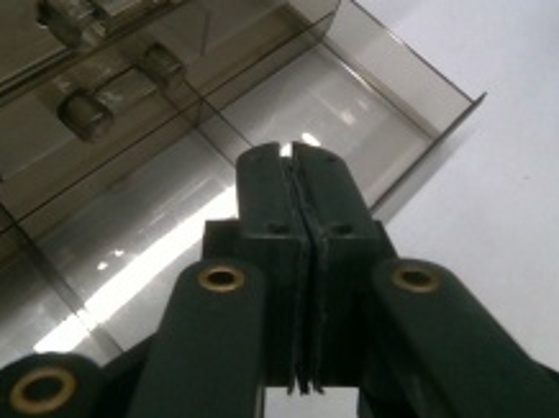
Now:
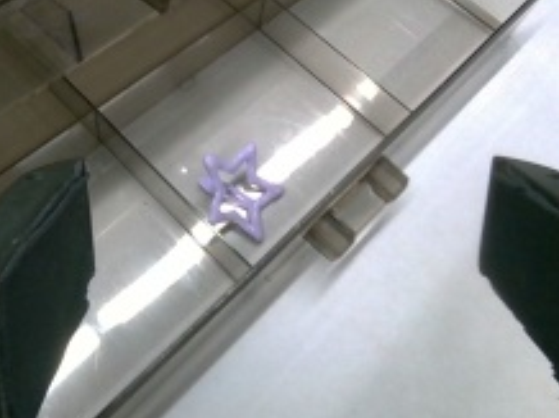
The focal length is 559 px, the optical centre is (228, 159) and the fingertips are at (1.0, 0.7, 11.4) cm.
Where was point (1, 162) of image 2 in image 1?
out of view
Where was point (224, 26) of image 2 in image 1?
[161, 130]
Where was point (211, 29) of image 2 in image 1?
[147, 135]
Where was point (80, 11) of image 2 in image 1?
out of view
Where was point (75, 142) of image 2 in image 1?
out of view
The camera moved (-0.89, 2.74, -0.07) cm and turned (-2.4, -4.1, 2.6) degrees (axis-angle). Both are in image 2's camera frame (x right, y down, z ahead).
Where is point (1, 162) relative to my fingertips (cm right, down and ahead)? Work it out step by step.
Same point in image 1: out of view, so can't triangulate
Depth ≈ 14.9 cm
Right of the camera = (x - centre x) * depth / focal length = (1 - 228) * 14.9 / 559 = -6.1 cm
Down from the camera = (y - centre y) * depth / focal length = (162 - 159) * 14.9 / 559 = 0.1 cm
Offset = (right, down, depth) - fingertips = (-6.1, 0.1, 14.9) - (1.0, 0.7, 11.4) = (-7.1, -0.6, 3.5) cm
Would the fingertips close on that exact spot? no
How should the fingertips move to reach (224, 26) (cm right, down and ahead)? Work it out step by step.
Same point in image 1: (161, 130)
Lens distortion: small
Corrected for the turn = (161, 130) rotated by (2.4, 4.1, -2.6) degrees = (199, 109)
Parallax in y = 109 - 26 = 83 px
Pixels from centre = 109 - 159 = -50 px
Depth = (focal length * move down - pixels from centre * move ahead) / parallax = (559 * 2.74 - (-50) * (-0.07)) / 83 = (1531.66 - 3.5) / 83 = 1528.16 / 83 = 18.4 cm
Right of the camera = (x - centre x) * depth / focal length = (224 - 228) * 18.4 / 559 = -0.1 cm
Down from the camera = (y - centre y) * depth / focal length = (26 - 159) * 18.4 / 559 = -4.4 cm
Offset = (right, down, depth) - fingertips = (-0.1, -4.4, 18.4) - (1.0, 0.7, 11.4) = (-1.1, -5.1, 7.0) cm
Would the fingertips close on that exact spot? no
